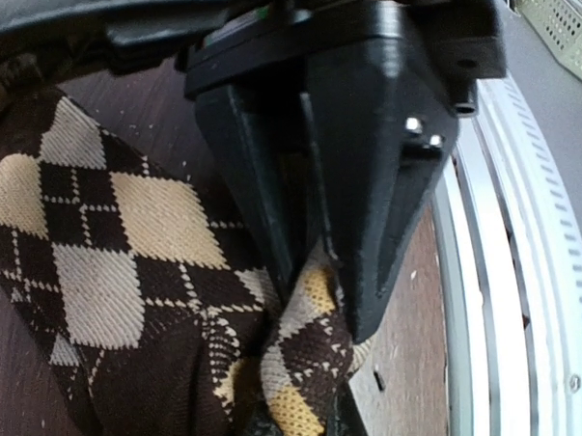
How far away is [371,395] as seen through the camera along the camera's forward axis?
0.107 metres

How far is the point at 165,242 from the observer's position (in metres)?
0.108

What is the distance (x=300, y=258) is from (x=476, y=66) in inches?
3.01

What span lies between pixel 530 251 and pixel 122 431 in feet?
0.692

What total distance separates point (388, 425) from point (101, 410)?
0.330ft

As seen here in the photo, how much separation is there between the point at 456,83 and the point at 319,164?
0.053 meters

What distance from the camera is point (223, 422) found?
0.261 feet

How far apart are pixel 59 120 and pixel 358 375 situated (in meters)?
0.163

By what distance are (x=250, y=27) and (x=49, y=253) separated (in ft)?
0.327

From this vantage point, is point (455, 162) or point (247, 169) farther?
point (455, 162)

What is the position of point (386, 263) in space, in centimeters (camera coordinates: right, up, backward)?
(2.9, -1.4, -9.4)

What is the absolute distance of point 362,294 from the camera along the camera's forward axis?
79mm

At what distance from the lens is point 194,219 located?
0.378ft

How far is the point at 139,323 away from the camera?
0.091 meters

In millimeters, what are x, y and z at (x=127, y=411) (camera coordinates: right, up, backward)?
(-50, -58, -78)

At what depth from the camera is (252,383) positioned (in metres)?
0.090

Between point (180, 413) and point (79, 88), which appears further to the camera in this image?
point (79, 88)

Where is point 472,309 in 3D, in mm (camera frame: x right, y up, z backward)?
(84, -42, -131)

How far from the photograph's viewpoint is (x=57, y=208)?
101 millimetres

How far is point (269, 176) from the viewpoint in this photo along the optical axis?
0.300ft

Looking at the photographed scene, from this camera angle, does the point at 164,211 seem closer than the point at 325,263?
No

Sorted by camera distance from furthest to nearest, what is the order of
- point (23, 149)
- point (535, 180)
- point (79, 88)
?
point (535, 180)
point (79, 88)
point (23, 149)

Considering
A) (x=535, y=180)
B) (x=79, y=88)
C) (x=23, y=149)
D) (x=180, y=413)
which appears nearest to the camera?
(x=180, y=413)
